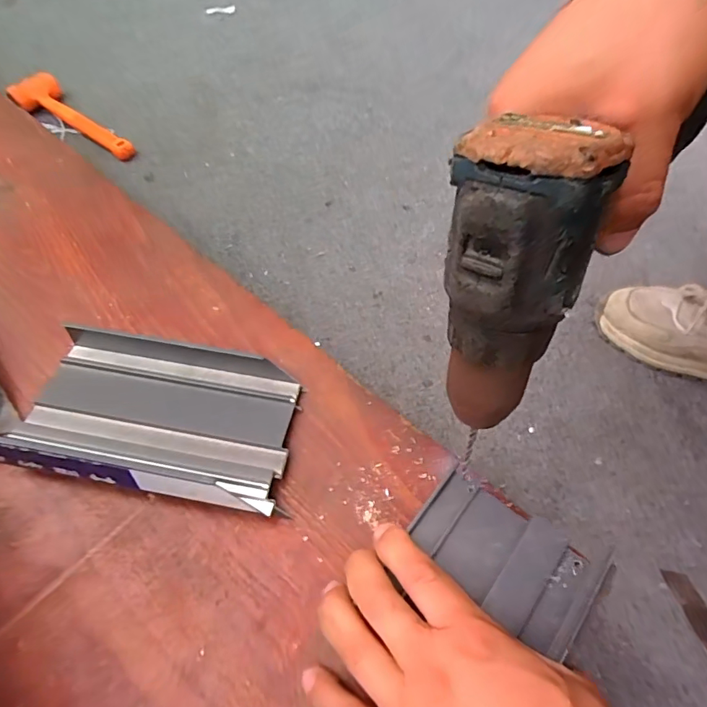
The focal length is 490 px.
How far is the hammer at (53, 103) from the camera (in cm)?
78.7
